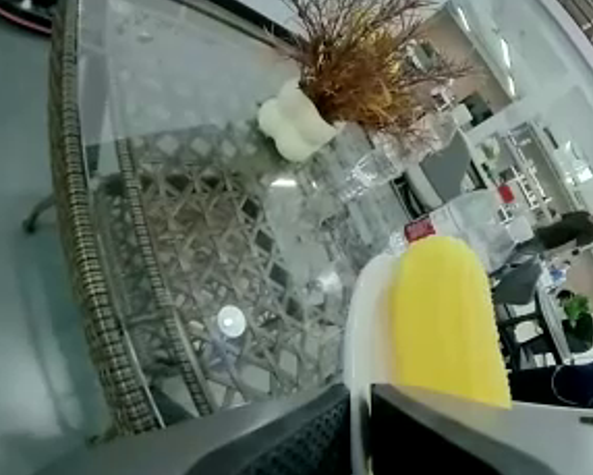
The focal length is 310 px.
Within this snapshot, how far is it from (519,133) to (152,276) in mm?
4937

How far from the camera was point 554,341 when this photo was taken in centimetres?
148.0

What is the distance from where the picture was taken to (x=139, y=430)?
178 mm

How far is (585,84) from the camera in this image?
2.82 meters

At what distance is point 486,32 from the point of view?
12.413 feet

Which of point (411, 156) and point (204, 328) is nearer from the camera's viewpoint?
point (204, 328)

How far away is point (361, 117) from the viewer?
0.36 meters

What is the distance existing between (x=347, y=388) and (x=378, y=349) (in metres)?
0.03

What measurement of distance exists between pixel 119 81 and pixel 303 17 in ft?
0.67

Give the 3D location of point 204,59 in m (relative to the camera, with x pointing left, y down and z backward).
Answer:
(0.134, -0.244, -0.401)

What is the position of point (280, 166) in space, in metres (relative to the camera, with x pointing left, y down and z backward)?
(0.022, -0.096, -0.427)

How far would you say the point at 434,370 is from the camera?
11.8 centimetres

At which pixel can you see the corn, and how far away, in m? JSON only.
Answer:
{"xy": [440, 322], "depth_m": 0.123}

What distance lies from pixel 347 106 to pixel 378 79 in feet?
0.18

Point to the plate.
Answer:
[368,326]

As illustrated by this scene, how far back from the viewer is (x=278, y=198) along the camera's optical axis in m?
0.40

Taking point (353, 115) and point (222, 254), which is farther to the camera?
point (353, 115)

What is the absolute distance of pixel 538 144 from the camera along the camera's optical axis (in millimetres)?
3487

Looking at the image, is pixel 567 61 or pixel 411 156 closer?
pixel 411 156
